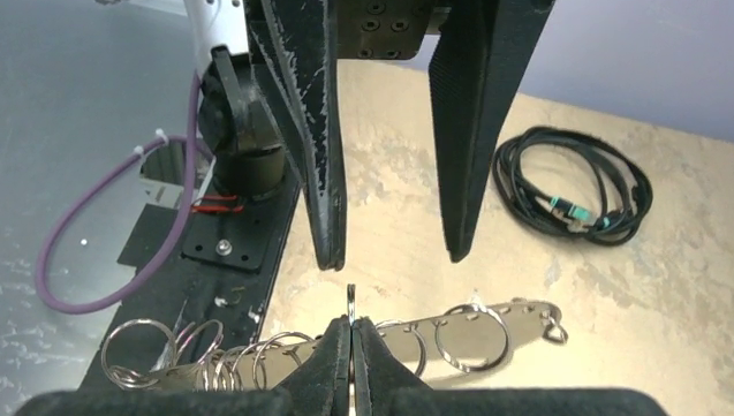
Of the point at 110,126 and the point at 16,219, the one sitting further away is the point at 110,126.
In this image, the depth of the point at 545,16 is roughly 5.1 inches.
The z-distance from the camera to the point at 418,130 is 23.4 inches.
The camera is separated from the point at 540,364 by 16.7 inches.
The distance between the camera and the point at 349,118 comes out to 23.1 inches.
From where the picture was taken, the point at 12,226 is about 16.3 inches away.
